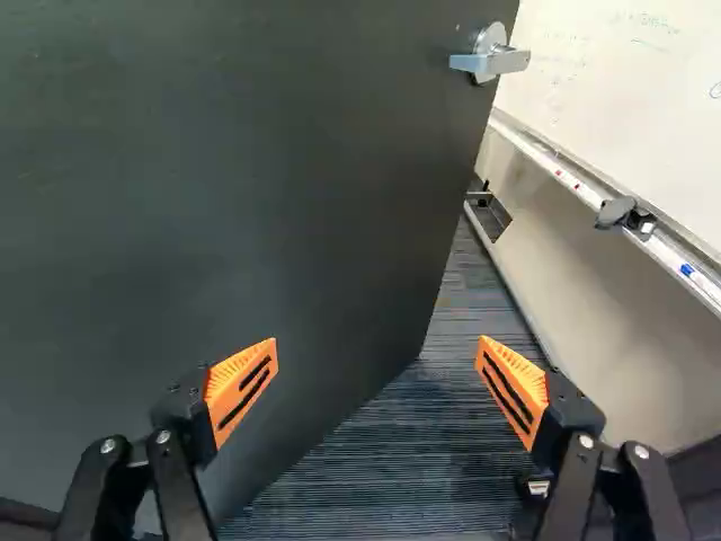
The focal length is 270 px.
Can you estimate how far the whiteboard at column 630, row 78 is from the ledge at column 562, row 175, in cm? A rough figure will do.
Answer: 28
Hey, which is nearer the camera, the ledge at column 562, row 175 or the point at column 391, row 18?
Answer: point at column 391, row 18
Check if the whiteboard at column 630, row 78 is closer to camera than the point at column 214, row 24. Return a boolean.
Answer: false
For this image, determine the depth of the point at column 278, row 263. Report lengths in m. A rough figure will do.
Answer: 0.38
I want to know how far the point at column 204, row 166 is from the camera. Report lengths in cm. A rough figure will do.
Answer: 25
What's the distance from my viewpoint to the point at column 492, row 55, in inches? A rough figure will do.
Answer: 14
